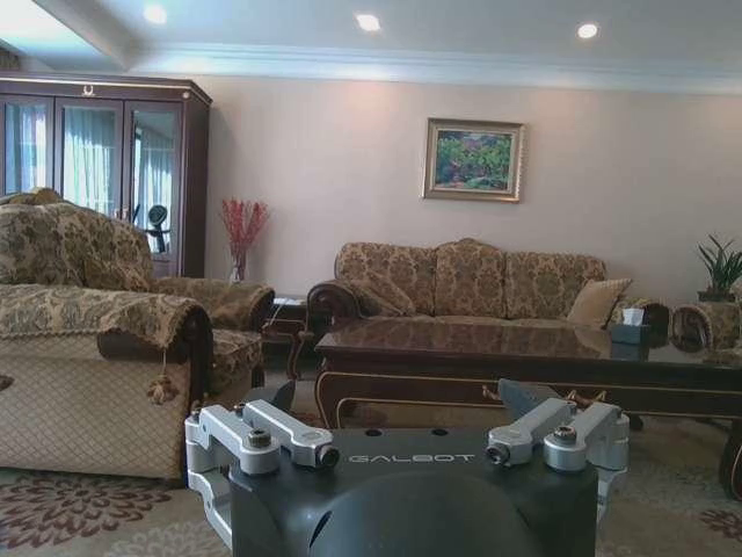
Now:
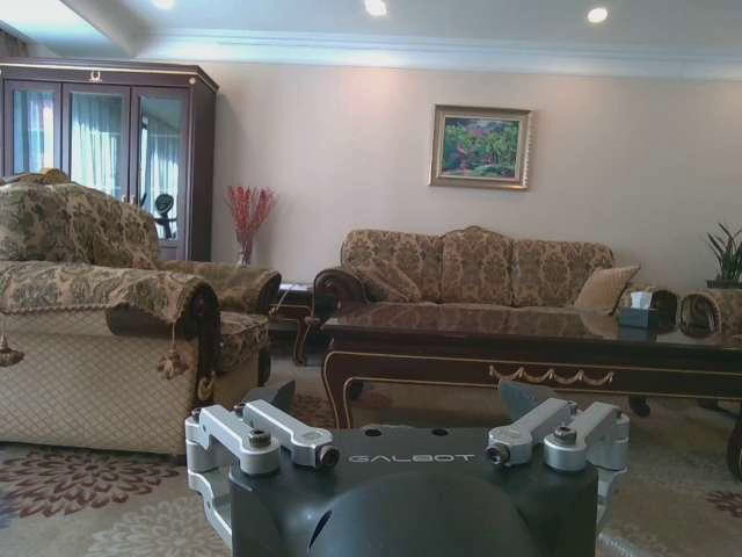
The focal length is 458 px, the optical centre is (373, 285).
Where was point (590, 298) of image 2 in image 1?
[583, 311]
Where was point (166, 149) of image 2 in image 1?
[159, 161]
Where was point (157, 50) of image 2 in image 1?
[150, 64]
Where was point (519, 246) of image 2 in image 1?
[512, 259]
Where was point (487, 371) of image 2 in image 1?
[480, 391]
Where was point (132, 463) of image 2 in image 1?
[123, 487]
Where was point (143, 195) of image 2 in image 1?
[136, 207]
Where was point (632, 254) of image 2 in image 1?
[624, 266]
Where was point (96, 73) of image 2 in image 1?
[89, 87]
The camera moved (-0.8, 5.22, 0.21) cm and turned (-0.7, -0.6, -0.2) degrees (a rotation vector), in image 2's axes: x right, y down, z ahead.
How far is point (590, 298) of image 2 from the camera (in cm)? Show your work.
In image 1: (583, 311)
Lens distortion: small
Corrected for the turn = (583, 311) rotated by (0.7, 0.6, 0.2) degrees = (589, 306)
Shift in y = 306 - 298 = 8 px, too small to triangulate
Depth by eye ~ 313.5 cm
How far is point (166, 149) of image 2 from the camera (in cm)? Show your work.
In image 1: (159, 161)
Lens distortion: small
Corrected for the turn = (159, 161) rotated by (0.7, 0.6, 0.2) degrees = (165, 155)
Shift in y = 155 - 149 = 6 px, too small to triangulate
Depth by eye ~ 334.8 cm
